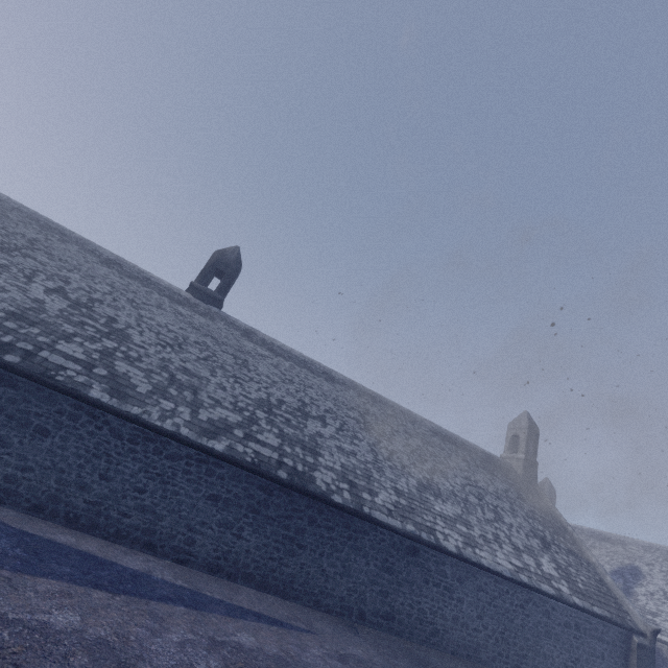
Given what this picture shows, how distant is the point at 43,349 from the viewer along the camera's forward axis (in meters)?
9.44

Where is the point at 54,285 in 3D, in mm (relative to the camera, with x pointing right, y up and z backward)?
(-10064, 1749, -12039)

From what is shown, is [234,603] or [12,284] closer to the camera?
[234,603]

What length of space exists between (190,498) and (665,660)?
95.0 feet

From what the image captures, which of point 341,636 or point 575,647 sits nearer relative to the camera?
point 341,636

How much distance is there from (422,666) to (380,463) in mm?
6079

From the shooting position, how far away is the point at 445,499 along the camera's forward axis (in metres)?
14.4

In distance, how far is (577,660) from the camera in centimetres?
1295

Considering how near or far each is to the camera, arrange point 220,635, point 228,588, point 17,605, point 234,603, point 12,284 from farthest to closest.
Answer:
point 12,284
point 228,588
point 234,603
point 220,635
point 17,605

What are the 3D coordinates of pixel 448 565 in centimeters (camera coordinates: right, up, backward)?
(407, -824, -1190)

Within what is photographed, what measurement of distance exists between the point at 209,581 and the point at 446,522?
29.3 ft

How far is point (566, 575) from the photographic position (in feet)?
48.4

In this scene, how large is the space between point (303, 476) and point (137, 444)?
501 cm

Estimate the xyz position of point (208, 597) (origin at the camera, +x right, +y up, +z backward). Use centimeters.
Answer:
(-291, -611, -774)

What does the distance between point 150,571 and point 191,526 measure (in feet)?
4.87

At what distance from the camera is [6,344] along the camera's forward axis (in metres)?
8.91

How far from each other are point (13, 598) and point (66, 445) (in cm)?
437

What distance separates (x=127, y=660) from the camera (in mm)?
4754

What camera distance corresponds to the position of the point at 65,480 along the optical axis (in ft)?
27.8

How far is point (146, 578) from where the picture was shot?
291 inches

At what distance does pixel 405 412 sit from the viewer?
20.1 metres

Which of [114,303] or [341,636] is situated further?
[114,303]

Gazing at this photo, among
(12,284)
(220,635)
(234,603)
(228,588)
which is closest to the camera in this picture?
(220,635)
